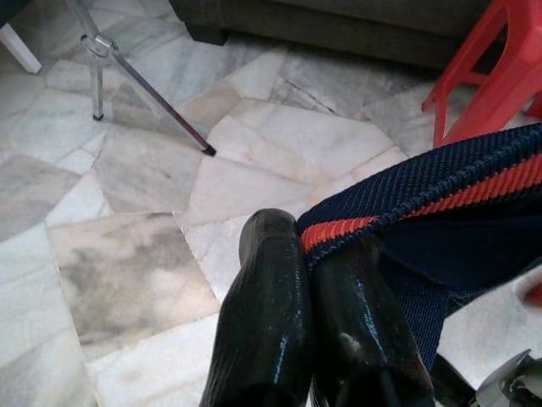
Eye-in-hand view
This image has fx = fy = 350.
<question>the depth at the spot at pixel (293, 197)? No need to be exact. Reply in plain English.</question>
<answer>The camera's distance to the spot at pixel (293, 197) comes out to 89 centimeters.</answer>
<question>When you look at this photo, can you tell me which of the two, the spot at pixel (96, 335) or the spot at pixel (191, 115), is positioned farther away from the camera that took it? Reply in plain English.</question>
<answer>Measured from the camera, the farther of the spot at pixel (96, 335) and the spot at pixel (191, 115) is the spot at pixel (191, 115).</answer>
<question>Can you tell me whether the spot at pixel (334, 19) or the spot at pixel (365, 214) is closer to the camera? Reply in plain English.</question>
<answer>Depth-wise, of the spot at pixel (334, 19) and the spot at pixel (365, 214), the nearer is the spot at pixel (365, 214).</answer>
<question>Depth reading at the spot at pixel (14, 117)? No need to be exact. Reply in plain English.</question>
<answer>The camera sees the spot at pixel (14, 117) at a depth of 107 centimeters.</answer>
